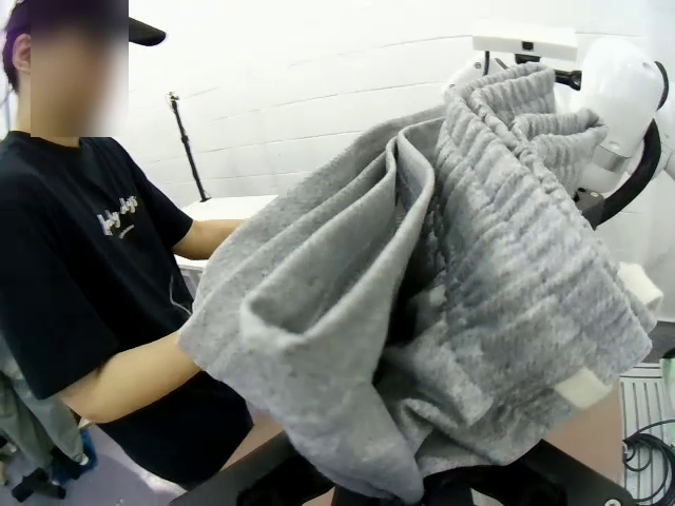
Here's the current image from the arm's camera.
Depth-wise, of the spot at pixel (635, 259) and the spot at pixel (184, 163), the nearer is the spot at pixel (635, 259).
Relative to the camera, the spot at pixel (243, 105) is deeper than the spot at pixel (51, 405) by 1.6 ft.
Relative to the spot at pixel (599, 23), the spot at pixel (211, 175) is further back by 4.1 ft.
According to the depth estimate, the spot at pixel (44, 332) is 1.1 ft from the camera.
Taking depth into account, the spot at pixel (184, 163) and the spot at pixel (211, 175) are 0.8 ft apart.
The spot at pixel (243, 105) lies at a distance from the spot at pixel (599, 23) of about 5.6 ft.
